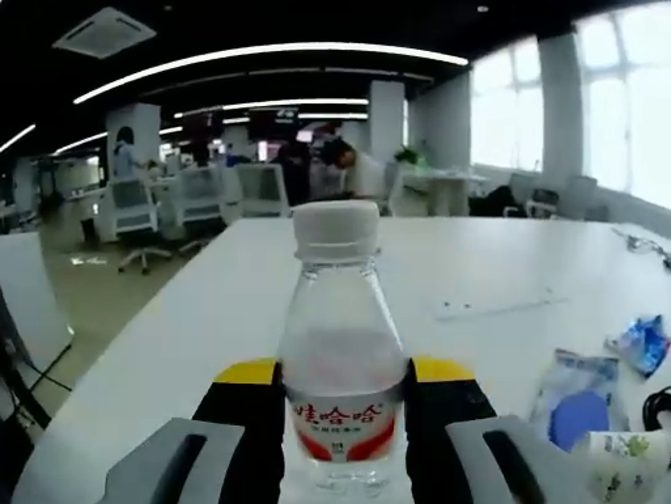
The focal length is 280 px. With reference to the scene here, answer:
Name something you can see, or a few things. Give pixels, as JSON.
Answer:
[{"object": "clear bag", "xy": [578, 401]}, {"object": "clear water bottle", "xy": [340, 363]}]

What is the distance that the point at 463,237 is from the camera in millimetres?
717

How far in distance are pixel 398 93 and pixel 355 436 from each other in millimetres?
6212

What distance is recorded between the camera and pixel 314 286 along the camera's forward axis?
95 mm

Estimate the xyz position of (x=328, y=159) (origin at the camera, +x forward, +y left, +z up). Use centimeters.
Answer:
(221.1, 5.3, 76.6)

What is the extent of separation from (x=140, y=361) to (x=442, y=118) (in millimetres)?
5854

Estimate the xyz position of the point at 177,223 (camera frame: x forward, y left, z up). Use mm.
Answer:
(2304, 1490, 257)

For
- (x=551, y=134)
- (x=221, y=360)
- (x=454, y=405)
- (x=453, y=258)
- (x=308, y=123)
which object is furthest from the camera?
(x=308, y=123)

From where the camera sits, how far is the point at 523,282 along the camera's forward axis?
0.449m

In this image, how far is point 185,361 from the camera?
27.0cm

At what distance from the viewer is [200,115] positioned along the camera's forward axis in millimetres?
2715

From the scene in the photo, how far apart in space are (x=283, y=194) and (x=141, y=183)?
1.382 meters

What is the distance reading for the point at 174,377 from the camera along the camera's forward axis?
24.3 cm

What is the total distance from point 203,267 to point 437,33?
4.261 m

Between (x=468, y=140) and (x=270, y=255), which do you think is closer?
(x=270, y=255)

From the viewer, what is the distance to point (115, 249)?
9.179 ft

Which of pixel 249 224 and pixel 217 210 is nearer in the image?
pixel 249 224

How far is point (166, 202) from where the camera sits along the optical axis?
7.598ft
